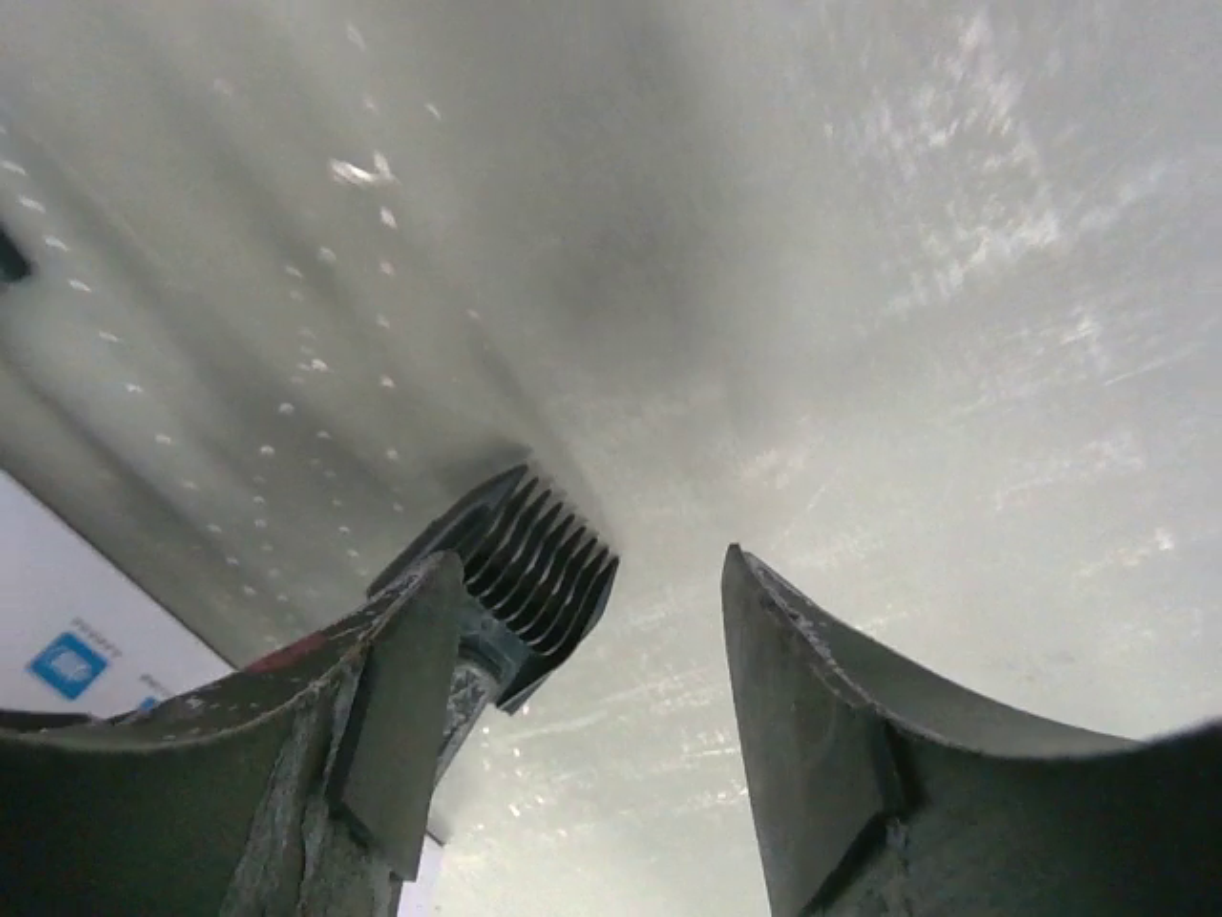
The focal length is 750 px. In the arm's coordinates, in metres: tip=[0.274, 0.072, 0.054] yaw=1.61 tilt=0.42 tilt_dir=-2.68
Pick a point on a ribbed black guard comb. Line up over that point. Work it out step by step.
Ribbed black guard comb: at (537, 545)
Where the gripper would land: (625, 464)
Error right in the image ≈ -0.020 m
Error up in the image ≈ -0.015 m
Image right, in the arm's axes = (cos(yaw), sin(yaw)) = (cos(1.61), sin(1.61)) = (-0.039, 0.999)
Image up, in the arm's axes = (-sin(yaw), cos(yaw)) = (-0.999, -0.039)
Move = error right × image right + error up × image up = -0.020 × (-0.039, 0.999) + (-0.015) × (-0.999, -0.039) = (0.016, -0.019) m
Goal = tip + move = (0.274, 0.072) + (0.016, -0.019) = (0.290, 0.053) m
Length of the move = √(0.016² + (-0.019)²) = 0.025 m
Lined up already (within 0.02 m)? 0.025 ≥ 0.02, so no
